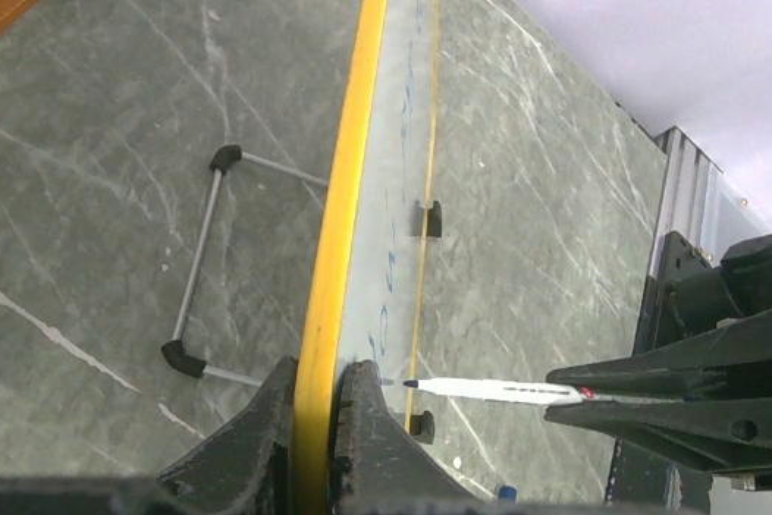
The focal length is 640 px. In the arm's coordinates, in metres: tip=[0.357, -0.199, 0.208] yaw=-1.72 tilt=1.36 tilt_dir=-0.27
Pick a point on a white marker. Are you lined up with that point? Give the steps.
White marker: at (489, 389)
Where the gripper would land if lowered straight down: (131, 485)
Error right in the picture ≈ 0.126 m
Error up in the picture ≈ 0.038 m
Picture right, in the arm's axes = (cos(yaw), sin(yaw)) = (cos(-1.72), sin(-1.72)) = (-0.149, -0.989)
Picture up, in the arm's axes = (-sin(yaw), cos(yaw)) = (0.989, -0.149)
Move = error right · picture right + error up · picture up = 0.126 · (-0.149, -0.989) + 0.038 · (0.989, -0.149) = (0.019, -0.130) m
Goal = tip + move = (0.357, -0.199) + (0.019, -0.130) = (0.376, -0.329) m
Distance to move = √(0.019² + (-0.130)²) = 0.131 m
Lined up (within 0.02 m)? 0.131 ≥ 0.02, so no
